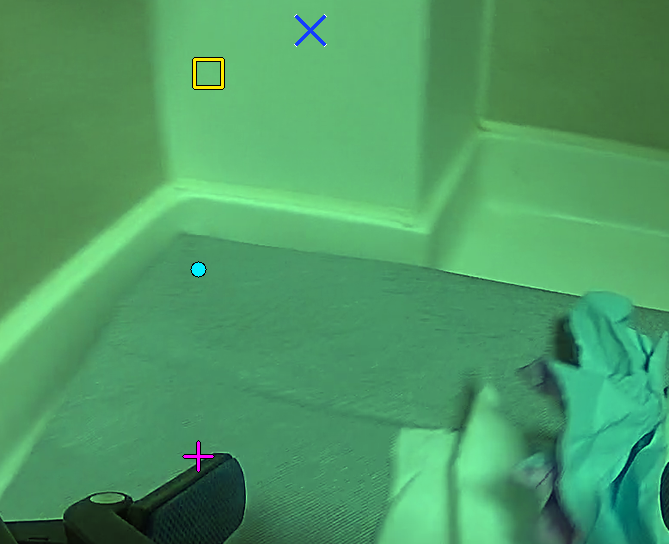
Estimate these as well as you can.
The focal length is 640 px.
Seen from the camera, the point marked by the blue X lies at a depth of 11 in.
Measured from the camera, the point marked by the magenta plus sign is 9 in away.
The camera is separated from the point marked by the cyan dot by 13 in.
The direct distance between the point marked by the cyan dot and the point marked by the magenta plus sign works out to 4 in.
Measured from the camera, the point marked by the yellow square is 12 in away.
